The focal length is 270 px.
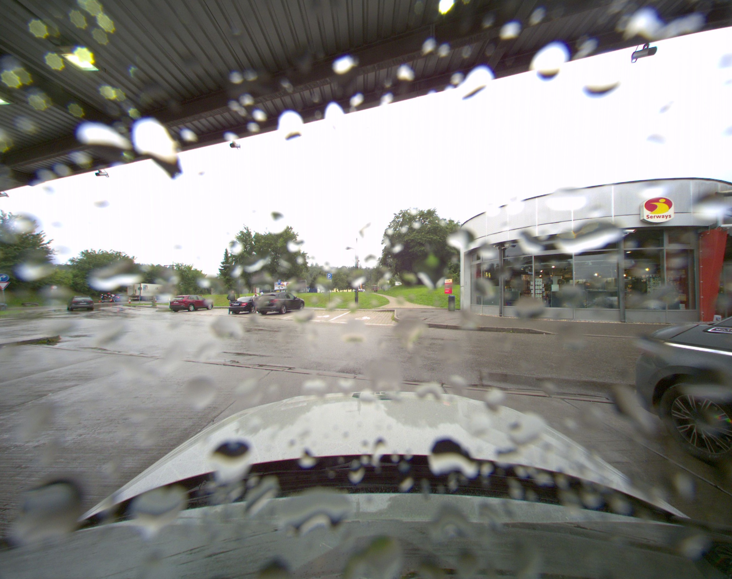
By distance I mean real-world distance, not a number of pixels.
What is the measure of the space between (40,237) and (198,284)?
37889mm

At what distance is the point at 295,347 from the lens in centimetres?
757

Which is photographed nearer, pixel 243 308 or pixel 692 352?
pixel 692 352

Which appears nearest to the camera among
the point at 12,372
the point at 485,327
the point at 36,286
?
the point at 12,372

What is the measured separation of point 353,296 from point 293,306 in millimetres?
7930

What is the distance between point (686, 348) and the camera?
2.58 metres

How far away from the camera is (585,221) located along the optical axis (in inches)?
439

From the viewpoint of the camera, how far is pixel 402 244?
41678mm

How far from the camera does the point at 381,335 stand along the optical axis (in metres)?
9.27

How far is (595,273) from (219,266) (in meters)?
50.1

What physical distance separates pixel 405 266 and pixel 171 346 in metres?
44.7

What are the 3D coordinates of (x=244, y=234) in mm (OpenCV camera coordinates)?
(-24651, -10195, 53246)

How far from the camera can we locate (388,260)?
46.4 m

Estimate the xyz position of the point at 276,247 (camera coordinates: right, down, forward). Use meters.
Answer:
(-17.82, -7.52, 51.77)

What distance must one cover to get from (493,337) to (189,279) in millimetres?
81599

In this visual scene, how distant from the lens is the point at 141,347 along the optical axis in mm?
7845

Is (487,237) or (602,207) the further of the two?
(487,237)

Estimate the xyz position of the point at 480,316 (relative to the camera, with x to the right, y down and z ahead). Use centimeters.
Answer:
(533, 139, 1333)

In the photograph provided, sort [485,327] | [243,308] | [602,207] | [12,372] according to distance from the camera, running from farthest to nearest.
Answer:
[243,308]
[602,207]
[485,327]
[12,372]

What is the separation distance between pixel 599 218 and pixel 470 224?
6074mm

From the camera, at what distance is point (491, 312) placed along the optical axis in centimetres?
1461

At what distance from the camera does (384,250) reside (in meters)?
44.6
